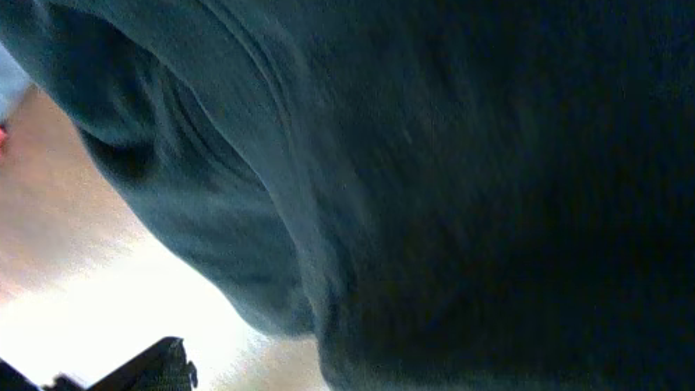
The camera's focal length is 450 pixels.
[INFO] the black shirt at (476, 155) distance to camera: 8 centimeters
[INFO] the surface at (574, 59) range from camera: 8 centimeters
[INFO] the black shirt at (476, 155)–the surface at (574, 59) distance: 2 centimeters
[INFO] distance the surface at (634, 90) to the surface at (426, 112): 3 centimeters
